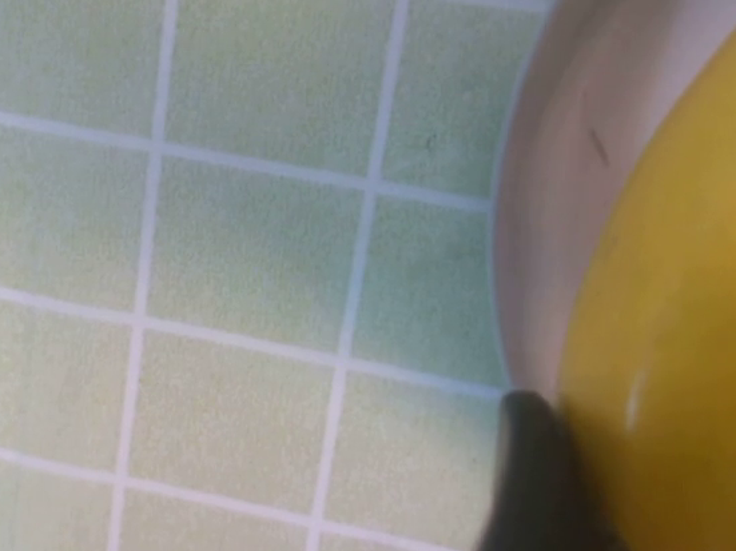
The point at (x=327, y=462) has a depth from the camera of 19.8 centimeters.
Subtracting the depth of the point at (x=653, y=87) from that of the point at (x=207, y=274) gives 3.4 centimeters.
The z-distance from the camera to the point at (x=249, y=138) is 18.9 centimeters.
